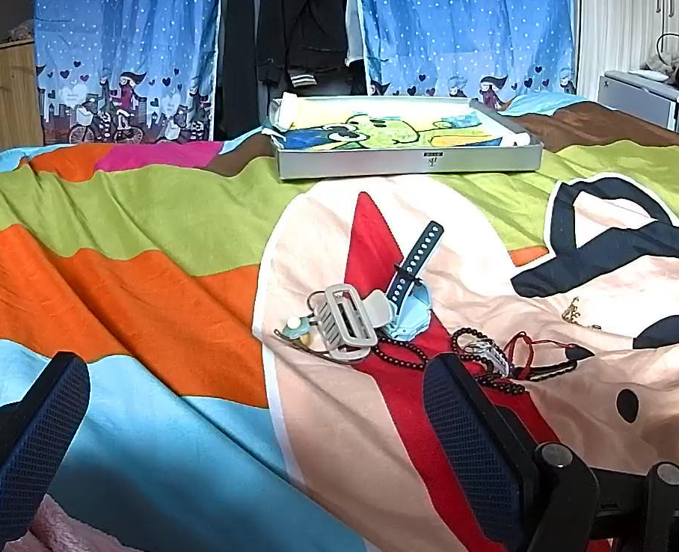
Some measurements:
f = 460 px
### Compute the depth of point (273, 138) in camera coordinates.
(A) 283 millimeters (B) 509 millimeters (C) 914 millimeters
B

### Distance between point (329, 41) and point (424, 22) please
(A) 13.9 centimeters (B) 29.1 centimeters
B

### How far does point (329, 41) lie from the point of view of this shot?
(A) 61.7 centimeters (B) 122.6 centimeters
B

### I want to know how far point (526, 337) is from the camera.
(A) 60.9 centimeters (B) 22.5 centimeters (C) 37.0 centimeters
C

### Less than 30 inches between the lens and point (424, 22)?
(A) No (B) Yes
A

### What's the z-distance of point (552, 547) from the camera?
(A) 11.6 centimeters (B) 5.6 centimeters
B

